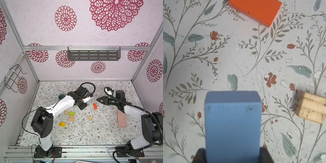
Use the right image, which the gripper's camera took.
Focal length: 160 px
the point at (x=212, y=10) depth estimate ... 20.3 centimeters
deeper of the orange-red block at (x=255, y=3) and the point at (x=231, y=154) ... the orange-red block at (x=255, y=3)
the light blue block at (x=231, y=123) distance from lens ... 7.9 centimeters
